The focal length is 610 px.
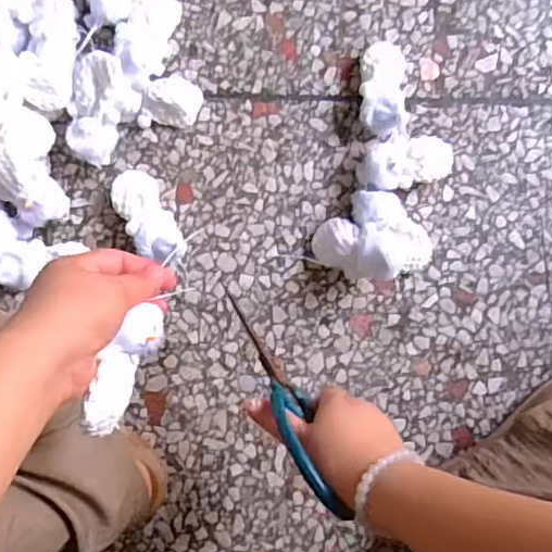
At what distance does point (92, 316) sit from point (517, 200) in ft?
1.445

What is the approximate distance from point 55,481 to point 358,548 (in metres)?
0.299

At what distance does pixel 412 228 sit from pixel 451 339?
11.4 cm

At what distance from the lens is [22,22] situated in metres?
0.536

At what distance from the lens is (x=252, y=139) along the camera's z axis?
0.577 meters

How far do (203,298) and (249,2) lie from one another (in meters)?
0.284

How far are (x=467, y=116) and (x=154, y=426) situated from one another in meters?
0.420

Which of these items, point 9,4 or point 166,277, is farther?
point 9,4

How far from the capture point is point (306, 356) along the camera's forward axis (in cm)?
57.4

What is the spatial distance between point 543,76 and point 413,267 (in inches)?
9.22

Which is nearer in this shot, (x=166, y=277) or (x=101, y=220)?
(x=166, y=277)

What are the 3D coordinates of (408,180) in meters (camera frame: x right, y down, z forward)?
(0.122, -0.088, 0.567)

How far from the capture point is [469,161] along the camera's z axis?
59.6 centimetres

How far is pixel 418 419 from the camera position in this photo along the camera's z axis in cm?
58.0

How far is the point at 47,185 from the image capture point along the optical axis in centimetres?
52.4

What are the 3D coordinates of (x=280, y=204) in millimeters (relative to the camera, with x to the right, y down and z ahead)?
(5, -67, 579)

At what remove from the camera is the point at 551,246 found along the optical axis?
23.65 inches

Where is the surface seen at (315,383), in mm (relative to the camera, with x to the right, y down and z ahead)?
(37, 100, 572)

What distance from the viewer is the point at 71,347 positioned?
1.039 ft

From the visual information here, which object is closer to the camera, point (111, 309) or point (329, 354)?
point (111, 309)

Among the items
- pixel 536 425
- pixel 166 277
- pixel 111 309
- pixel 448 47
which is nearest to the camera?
pixel 111 309

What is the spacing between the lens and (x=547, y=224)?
601mm

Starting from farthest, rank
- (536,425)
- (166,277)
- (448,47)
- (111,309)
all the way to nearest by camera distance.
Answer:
(448,47) → (536,425) → (166,277) → (111,309)
